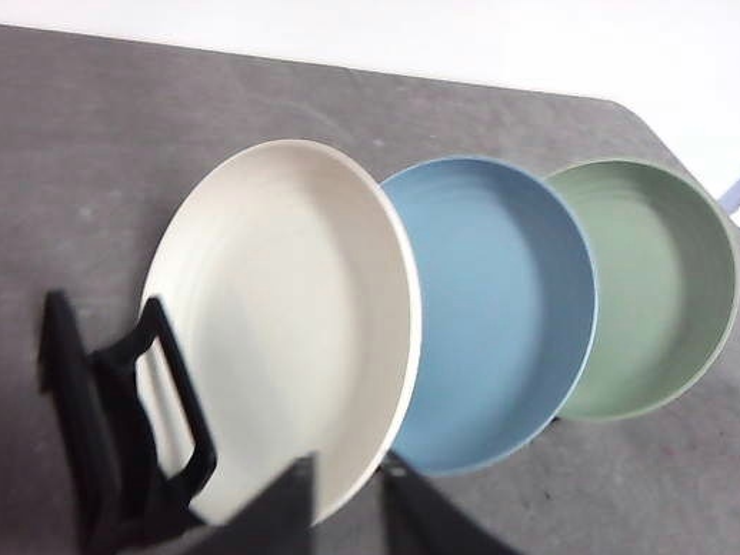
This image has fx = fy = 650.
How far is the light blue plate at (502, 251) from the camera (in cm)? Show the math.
Real size ≈ 18.4 cm
Opposite edges: (486, 159), (498, 458)
Size in the image = sqrt((498 - 486)^2 + (458 - 159)^2) = 299 px
Distance = focal length * real size / size in the image = 650 * 18.4 / 299 = 40.0 cm
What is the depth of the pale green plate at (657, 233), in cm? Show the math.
Real size ≈ 18.1 cm
Opposite edges: (639, 163), (651, 408)
Size in the image = sqrt((651 - 639)^2 + (408 - 163)^2) = 245 px
Distance = focal length * real size / size in the image = 650 * 18.1 / 245 = 48.0 cm
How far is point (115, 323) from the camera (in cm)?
43.2
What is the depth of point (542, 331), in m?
0.383
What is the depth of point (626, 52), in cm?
94.7
